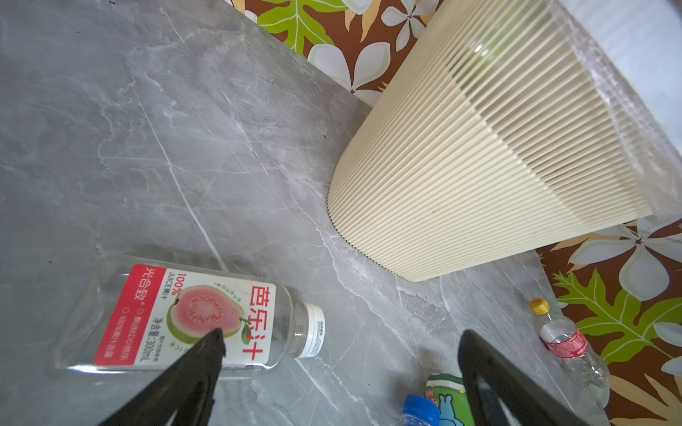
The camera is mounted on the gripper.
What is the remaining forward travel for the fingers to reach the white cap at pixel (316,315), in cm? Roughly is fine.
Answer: 8
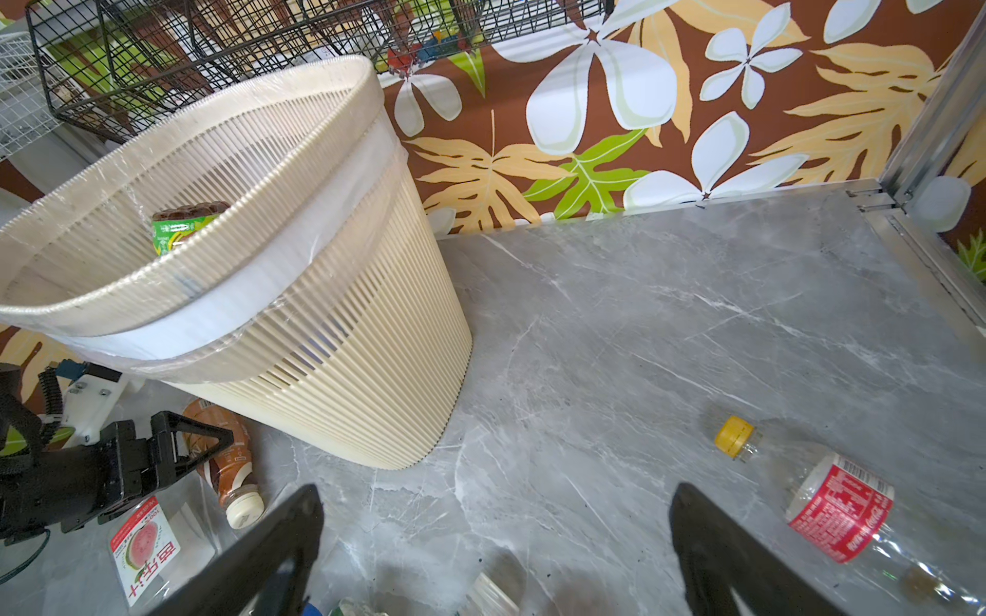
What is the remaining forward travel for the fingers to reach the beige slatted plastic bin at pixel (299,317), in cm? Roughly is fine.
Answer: 11
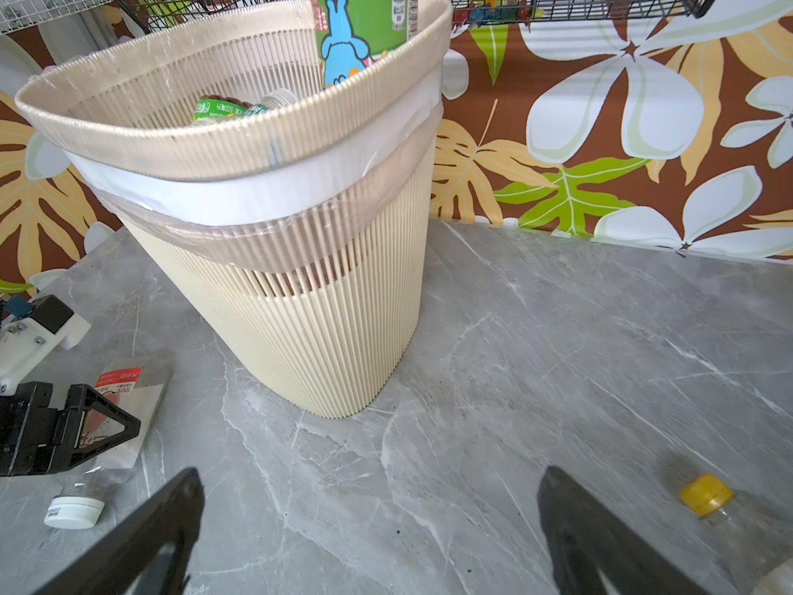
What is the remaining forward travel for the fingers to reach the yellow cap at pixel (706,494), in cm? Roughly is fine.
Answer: 10
